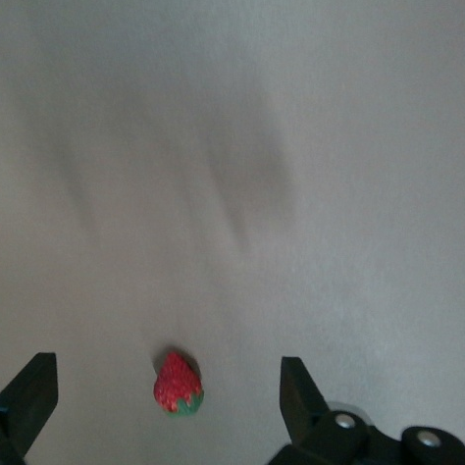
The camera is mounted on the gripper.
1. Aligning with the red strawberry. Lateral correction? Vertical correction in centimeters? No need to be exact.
Shift it 0 cm to the right and 5 cm down.
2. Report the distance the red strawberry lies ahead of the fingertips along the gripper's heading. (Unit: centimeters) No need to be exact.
About 8 cm.
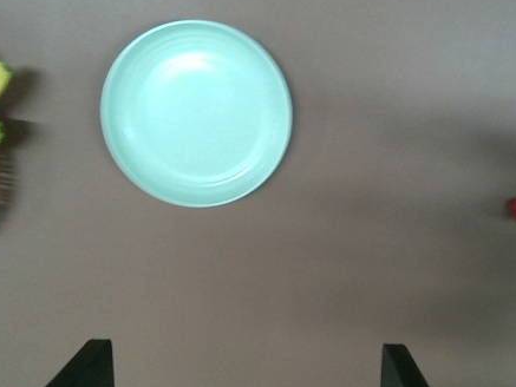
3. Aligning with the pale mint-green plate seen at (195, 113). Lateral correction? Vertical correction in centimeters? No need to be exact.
Shift it 8 cm to the left and 12 cm up.
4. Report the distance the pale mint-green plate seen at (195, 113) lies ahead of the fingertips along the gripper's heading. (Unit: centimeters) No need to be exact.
About 35 cm.
